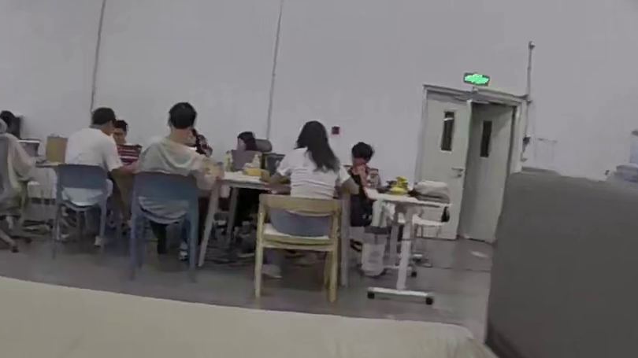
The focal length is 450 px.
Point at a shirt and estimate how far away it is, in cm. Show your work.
Pixel: (308, 182)
Edge pixels: (280, 163), (336, 190)
Apparent size = √((336 − 280)² + (190 − 163)²) = 62 px
Real size ≈ 41.5 cm
Depth = focal length × real size / apparent size = 450 × 41.5 / 62 = 301.2 cm
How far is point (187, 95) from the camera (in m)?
5.677
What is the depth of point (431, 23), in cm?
563.0
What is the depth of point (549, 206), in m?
0.974
